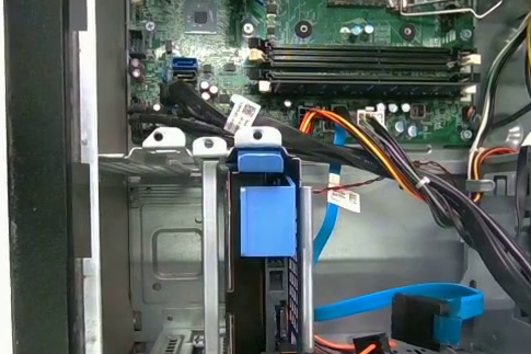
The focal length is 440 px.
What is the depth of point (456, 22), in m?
0.311
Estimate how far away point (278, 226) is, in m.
0.163
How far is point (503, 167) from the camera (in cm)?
27.6
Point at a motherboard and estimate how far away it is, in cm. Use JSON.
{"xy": [285, 23], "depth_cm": 30.3}
